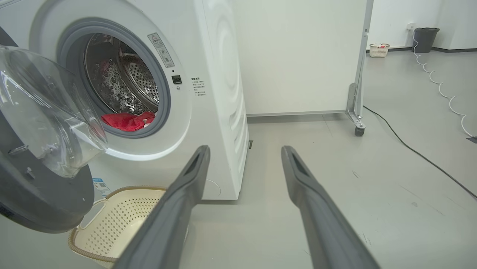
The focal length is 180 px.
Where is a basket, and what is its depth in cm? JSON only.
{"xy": [115, 220], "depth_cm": 56.3}
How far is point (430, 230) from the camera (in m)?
0.469
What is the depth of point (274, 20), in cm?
79.3
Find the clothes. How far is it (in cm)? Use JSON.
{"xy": [128, 120], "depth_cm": 58.4}
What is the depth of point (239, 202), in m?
0.639
